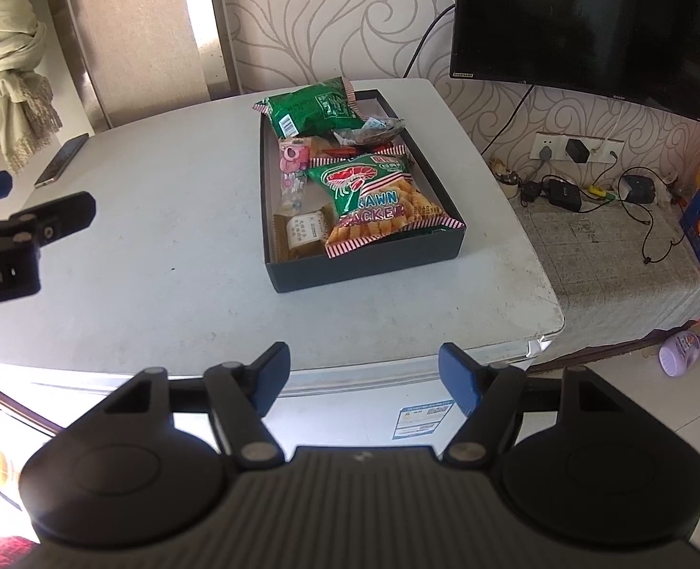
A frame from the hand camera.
- I'd like the distance from the camera to the surface at (379, 211). I need it in inches.
- 11.0 in
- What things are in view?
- Snack packets, a box, a phone, a screen, cables, a scarf and a gripper
- Looking at this photo, is the surface at (107, 206) or the surface at (655, 337) farther from where the picture was taken?
- the surface at (655, 337)
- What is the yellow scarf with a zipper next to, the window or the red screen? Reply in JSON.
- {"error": "The screen is black, not red, and the scarf is pale with a fringe; no zipper is visible."}
- Camera-to-surface at (557, 224) range in inches?
- 31.3 in
- Which object, the surface at (545, 233) or the black tray at pixel (369, 266), has more distance to the camera?
- the surface at (545, 233)
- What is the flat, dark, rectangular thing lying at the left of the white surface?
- A phone
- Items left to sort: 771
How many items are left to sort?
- 771 items
